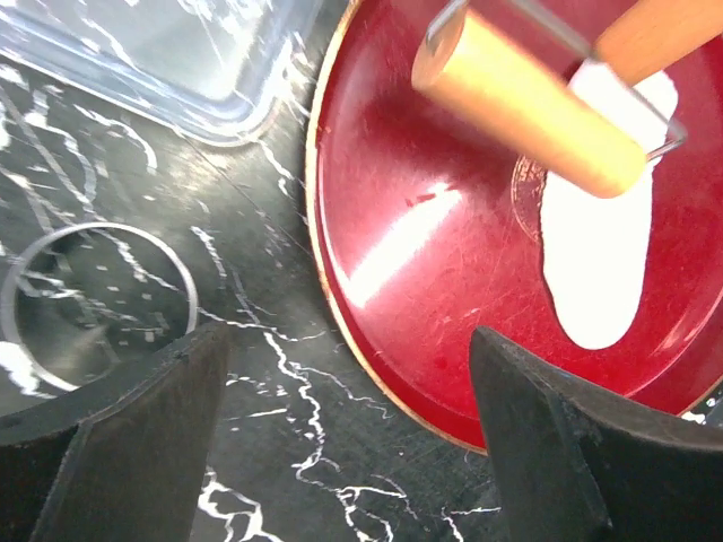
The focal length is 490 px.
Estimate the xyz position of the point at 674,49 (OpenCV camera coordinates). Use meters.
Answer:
(0.098, -0.069, 0.153)

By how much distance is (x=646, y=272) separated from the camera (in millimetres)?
298

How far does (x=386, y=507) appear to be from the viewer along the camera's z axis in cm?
27.4

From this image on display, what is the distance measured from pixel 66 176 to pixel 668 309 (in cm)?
34.2

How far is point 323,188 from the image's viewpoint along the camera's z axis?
0.238 metres

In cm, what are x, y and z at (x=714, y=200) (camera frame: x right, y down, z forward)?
(22.1, -4.4, 30.6)

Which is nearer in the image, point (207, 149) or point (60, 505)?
point (60, 505)

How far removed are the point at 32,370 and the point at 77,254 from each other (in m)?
0.057

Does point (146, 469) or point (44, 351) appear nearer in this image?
point (146, 469)

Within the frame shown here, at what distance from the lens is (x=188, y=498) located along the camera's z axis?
0.381 ft

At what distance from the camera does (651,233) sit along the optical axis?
0.969ft

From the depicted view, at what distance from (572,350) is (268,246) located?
18.7 cm

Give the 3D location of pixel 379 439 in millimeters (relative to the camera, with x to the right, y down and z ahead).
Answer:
(10, 93, 268)

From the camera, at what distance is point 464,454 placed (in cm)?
28.4

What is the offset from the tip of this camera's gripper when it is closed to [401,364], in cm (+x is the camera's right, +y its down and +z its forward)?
(2.6, 3.1, 11.2)

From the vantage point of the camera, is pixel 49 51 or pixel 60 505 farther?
pixel 49 51

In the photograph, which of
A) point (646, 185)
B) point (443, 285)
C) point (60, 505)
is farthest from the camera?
point (646, 185)

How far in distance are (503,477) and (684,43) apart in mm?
141

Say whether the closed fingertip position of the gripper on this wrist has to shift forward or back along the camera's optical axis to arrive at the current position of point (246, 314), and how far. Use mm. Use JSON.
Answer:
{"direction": "forward", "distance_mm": 91}

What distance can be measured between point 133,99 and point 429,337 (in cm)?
18.4

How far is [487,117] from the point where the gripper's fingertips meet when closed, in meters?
0.096

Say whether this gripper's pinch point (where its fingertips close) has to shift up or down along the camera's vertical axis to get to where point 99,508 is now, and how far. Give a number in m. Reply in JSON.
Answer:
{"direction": "down", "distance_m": 0.018}

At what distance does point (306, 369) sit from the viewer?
252 mm

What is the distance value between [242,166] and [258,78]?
41 millimetres

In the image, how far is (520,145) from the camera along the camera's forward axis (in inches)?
7.52

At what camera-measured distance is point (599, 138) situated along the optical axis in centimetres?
19.1

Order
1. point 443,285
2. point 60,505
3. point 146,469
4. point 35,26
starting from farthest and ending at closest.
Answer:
point 443,285, point 35,26, point 146,469, point 60,505
